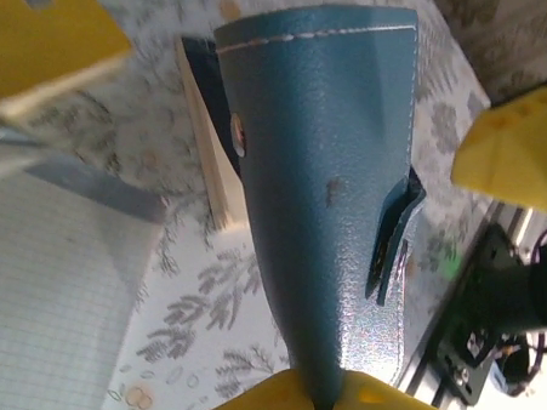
Which of the blue snap wallet at (324, 175) and the point at (28, 231) is at the greater distance from the camera? Answer: the point at (28, 231)
Of the point at (123, 324) and the point at (315, 40), which one is farther from the camera? Answer: the point at (123, 324)
Under 10cm from the camera, the point at (120, 254)? Return a boolean. Answer: false
Out of the point at (429, 159) and the point at (268, 240), which is closer in? Answer: the point at (268, 240)
Report the point-to-point distance between the blue snap wallet at (324, 175) and the point at (315, 40). Use cm. Round it. Answer: around 2cm
Find the real distance, not the image one, between the point at (123, 324) and the point at (28, 231). Use cm. Round it. Answer: around 6cm
How far back from the lens is the point at (112, 33) in cm? Round it. Answer: around 27cm
